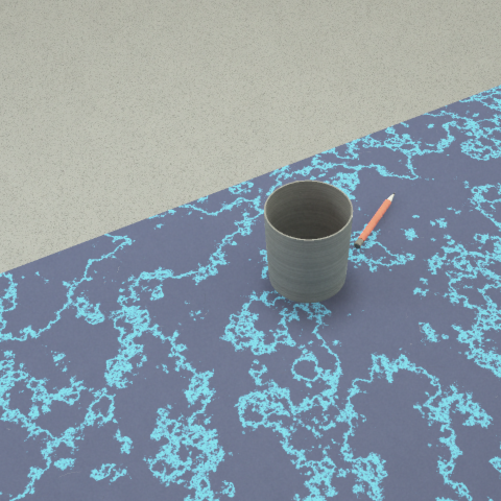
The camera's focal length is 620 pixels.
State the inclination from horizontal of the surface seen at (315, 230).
89 degrees.
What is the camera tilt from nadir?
44 degrees.
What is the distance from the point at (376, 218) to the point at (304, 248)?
19.0 cm.
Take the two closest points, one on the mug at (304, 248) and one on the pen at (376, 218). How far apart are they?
2.6 cm.
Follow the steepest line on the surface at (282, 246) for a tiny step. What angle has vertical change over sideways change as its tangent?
90 degrees.
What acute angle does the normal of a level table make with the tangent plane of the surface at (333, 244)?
0 degrees.
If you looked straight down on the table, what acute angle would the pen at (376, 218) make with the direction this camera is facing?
36 degrees.
